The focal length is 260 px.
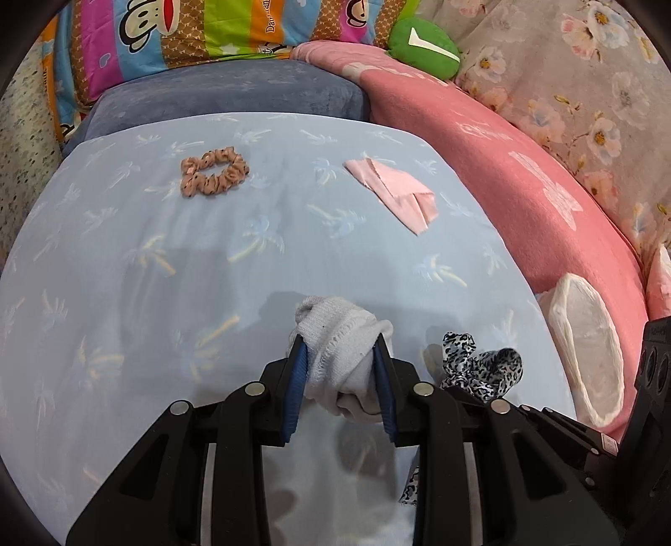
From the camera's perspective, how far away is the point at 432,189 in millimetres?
310

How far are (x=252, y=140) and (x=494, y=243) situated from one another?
33.0 cm

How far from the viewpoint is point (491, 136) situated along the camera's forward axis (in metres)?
0.451

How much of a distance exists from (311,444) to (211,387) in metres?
0.068

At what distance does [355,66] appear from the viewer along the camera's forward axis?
562 mm

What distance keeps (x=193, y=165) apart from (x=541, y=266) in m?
0.548

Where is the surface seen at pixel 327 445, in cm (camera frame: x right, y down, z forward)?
(-0.8, 10.1, 12.9)

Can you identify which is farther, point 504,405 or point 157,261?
point 157,261

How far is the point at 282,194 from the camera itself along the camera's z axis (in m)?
0.233

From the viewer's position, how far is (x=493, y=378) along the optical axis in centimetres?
12.9

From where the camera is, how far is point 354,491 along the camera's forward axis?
0.114 m

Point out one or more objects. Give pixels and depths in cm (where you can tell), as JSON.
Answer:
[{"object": "white sock", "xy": [335, 336], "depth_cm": 10.4}, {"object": "white pouch", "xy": [587, 340]}, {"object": "pale blue sheet", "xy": [126, 261], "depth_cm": 15.4}, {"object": "folded pink cloth", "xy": [392, 191], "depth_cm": 27.7}, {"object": "brown scrunchie", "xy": [214, 171]}]

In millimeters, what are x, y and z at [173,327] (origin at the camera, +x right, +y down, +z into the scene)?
(-111, 35, 142)

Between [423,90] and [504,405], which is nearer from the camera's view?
[504,405]

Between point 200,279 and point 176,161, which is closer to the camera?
point 200,279

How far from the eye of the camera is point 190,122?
0.936ft

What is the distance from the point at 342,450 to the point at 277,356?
72 millimetres

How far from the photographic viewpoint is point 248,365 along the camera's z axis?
14.5cm
